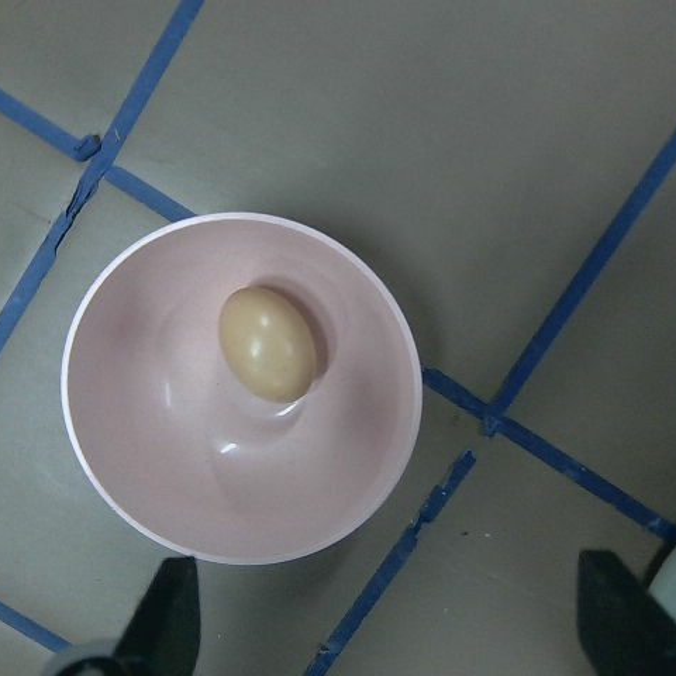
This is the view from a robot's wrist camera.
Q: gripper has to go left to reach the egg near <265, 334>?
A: Yes
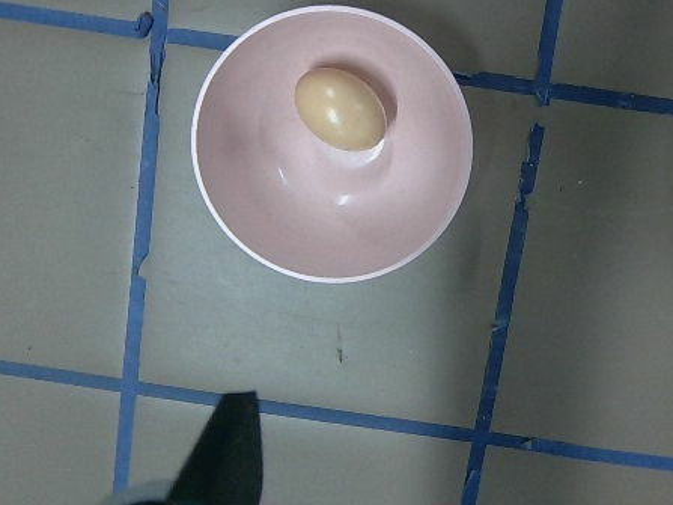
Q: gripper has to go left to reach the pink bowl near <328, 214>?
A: Yes
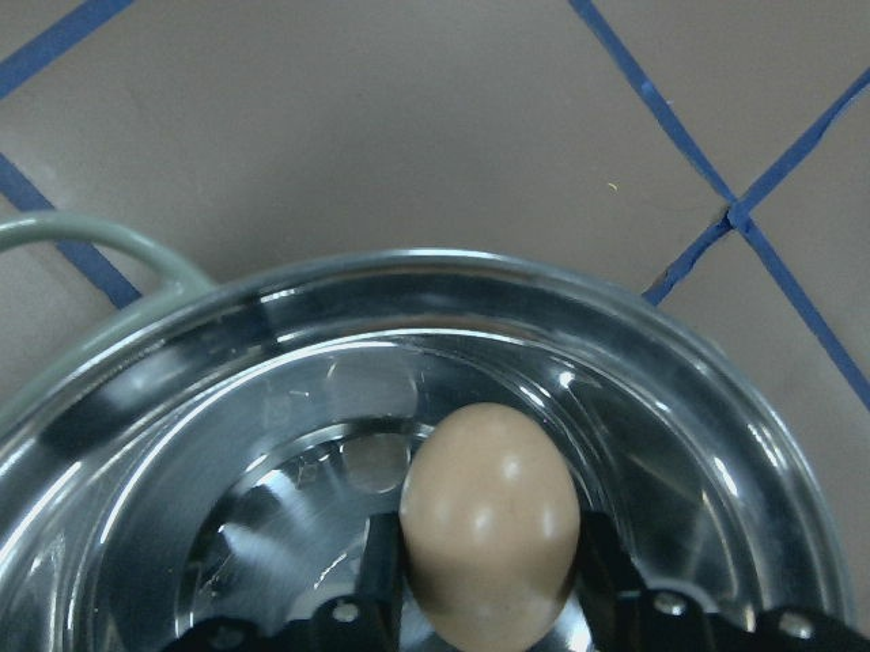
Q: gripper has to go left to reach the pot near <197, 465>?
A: Yes
